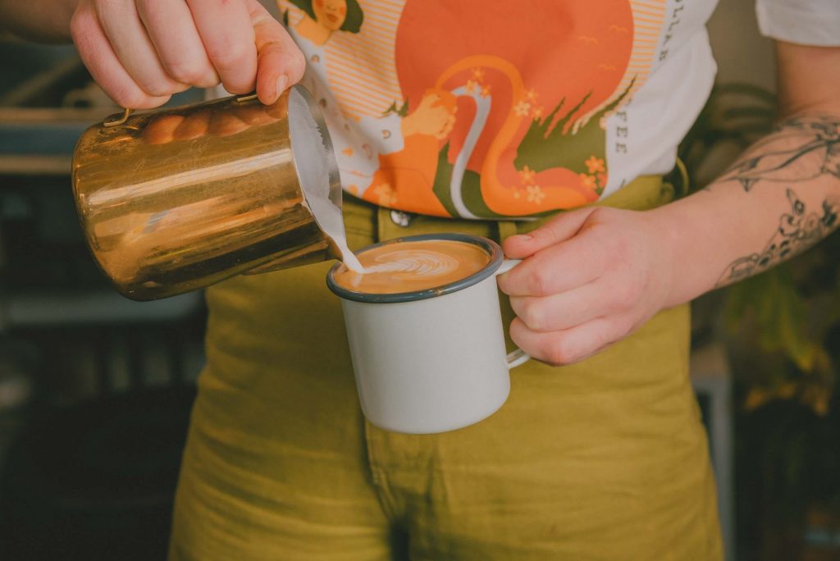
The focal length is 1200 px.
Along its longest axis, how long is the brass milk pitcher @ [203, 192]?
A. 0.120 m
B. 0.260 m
A
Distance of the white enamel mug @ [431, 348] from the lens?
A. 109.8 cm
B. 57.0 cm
B
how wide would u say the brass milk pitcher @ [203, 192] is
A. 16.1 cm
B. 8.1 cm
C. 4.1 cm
B
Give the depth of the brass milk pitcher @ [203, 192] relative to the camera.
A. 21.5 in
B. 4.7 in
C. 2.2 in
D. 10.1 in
A
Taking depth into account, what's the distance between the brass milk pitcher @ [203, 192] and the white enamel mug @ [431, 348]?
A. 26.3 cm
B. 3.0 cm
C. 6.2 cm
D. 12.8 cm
D
